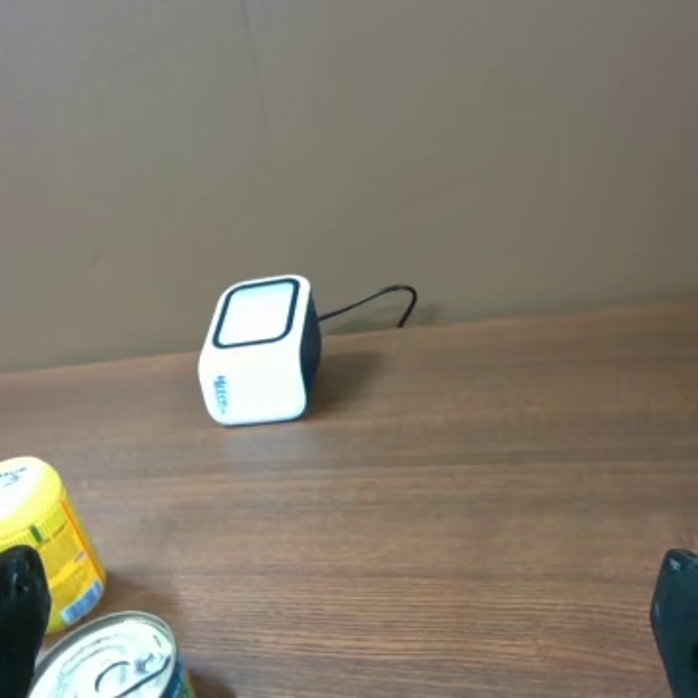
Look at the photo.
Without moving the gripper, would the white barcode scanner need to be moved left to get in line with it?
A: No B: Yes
A
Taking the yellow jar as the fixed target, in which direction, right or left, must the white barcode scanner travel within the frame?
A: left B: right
A
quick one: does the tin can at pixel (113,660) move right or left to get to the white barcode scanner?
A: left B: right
B
